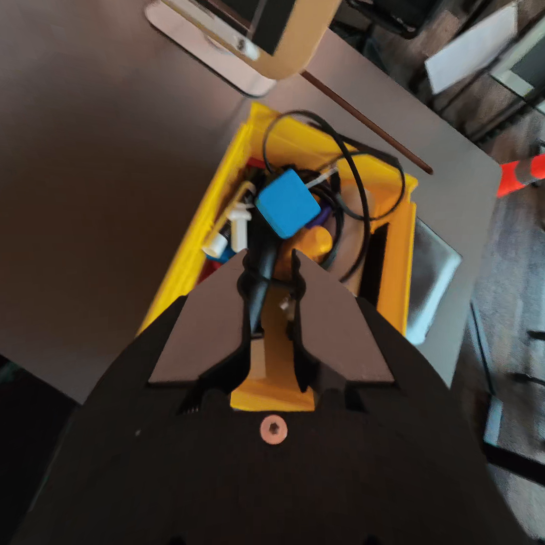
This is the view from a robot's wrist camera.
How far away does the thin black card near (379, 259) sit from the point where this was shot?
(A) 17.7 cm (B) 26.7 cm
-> (B) 26.7 cm
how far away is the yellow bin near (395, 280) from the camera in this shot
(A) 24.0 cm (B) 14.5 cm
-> (A) 24.0 cm
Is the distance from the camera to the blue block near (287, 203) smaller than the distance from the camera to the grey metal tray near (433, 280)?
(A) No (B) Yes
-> (B) Yes
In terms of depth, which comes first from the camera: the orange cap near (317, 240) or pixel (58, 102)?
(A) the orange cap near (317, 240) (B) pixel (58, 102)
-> (A) the orange cap near (317, 240)
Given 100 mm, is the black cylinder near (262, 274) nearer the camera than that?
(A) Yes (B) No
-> (B) No
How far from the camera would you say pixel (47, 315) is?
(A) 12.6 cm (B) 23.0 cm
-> (B) 23.0 cm
